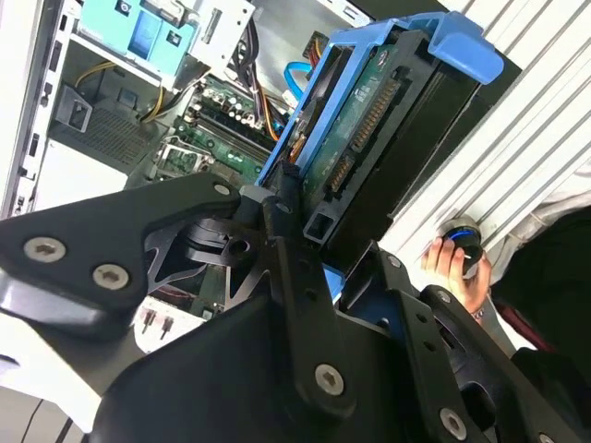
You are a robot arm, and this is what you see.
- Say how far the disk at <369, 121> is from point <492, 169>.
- 51.2 centimeters
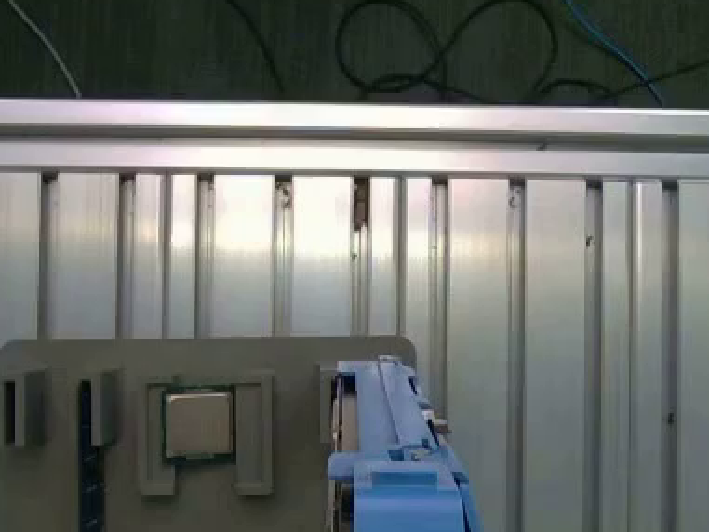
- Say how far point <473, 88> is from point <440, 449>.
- 117.0 centimeters
